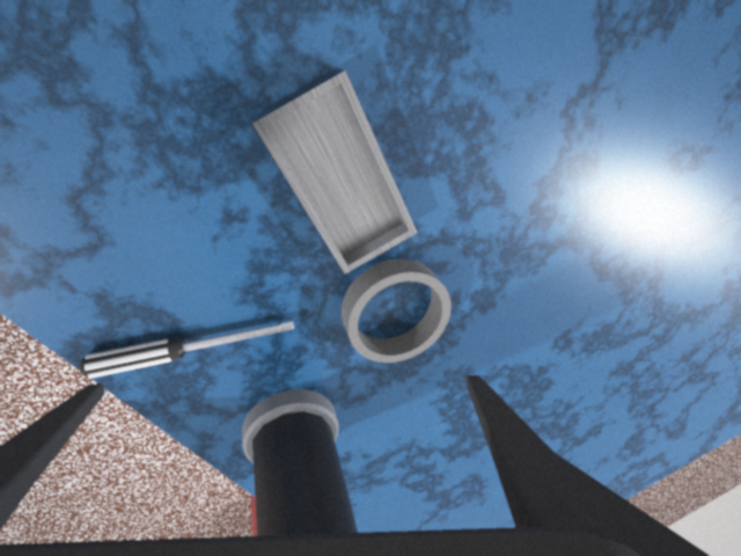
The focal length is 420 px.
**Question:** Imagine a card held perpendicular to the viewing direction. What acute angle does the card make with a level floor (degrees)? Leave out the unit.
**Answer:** 34

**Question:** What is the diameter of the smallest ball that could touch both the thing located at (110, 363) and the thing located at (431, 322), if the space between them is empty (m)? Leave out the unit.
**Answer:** 0.042

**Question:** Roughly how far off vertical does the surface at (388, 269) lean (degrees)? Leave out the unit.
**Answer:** 0

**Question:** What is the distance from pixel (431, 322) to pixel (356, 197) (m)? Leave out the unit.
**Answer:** 0.139

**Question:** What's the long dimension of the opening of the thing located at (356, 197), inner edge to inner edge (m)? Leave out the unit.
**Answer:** 0.114

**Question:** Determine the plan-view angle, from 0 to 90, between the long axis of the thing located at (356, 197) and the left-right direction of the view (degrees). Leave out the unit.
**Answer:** 65

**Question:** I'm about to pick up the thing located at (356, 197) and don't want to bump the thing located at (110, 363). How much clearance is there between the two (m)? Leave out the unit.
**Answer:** 0.061

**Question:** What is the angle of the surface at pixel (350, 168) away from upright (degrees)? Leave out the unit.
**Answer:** 90

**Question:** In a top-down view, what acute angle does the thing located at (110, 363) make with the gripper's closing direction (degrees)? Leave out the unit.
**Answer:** 2

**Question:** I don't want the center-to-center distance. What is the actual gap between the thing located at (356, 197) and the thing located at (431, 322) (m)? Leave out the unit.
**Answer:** 0.019

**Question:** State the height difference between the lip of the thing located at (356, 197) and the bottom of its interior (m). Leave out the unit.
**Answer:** 0.014

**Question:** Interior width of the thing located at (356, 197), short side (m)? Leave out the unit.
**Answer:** 0.053

